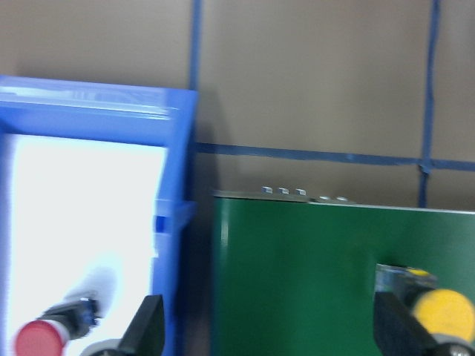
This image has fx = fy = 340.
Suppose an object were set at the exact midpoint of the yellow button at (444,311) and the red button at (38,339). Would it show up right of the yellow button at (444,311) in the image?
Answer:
no
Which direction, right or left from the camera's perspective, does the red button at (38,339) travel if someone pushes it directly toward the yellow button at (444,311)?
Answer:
right
